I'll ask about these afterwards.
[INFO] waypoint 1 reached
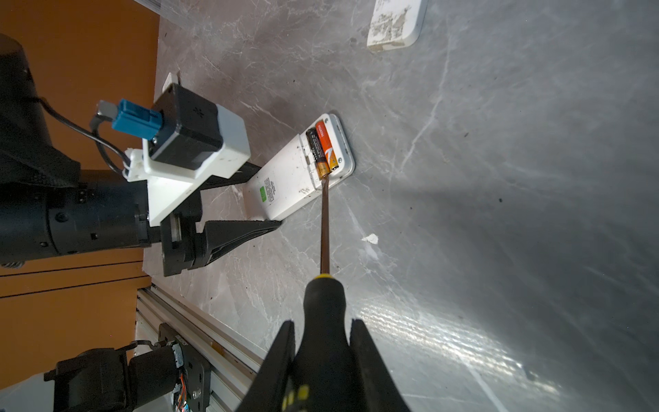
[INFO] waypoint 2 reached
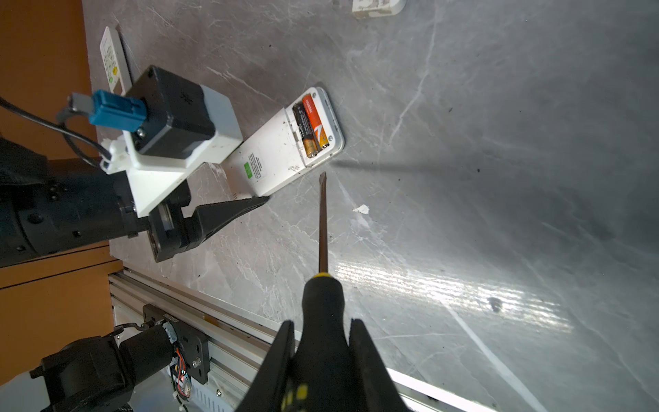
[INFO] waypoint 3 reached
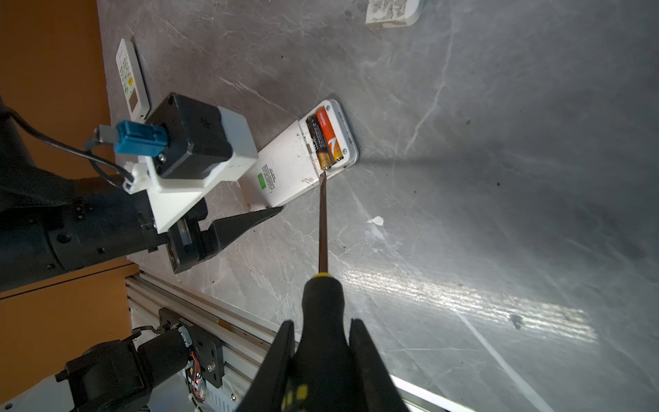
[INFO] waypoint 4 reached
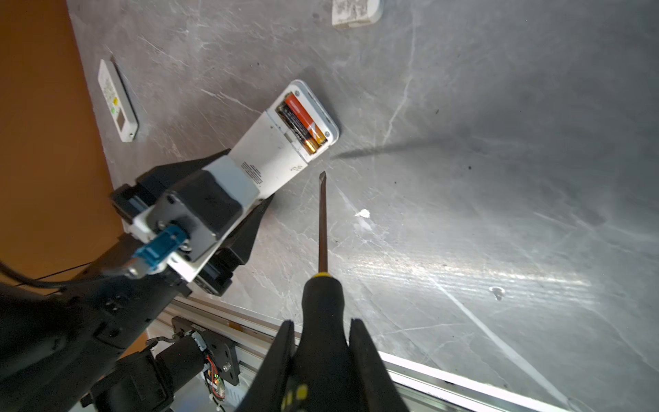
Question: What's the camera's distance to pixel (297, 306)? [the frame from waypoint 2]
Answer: Pixel (297, 306) sits about 0.237 m away.

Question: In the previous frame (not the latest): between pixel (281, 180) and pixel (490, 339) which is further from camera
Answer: Pixel (281, 180) is more distant.

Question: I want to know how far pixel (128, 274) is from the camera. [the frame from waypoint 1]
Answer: 0.585 m, roughly.

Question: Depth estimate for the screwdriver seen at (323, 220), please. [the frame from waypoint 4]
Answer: It's 0.143 m away.

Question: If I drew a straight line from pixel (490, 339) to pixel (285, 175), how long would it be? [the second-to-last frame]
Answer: Close to 0.191 m.

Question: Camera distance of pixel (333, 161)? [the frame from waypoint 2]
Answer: The depth is 0.200 m.

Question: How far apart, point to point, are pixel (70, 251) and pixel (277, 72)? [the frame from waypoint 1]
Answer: Just about 0.233 m.

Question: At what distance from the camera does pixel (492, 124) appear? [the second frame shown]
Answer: Estimated at 0.139 m.

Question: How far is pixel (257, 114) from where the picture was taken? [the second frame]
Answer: It's about 0.244 m away.

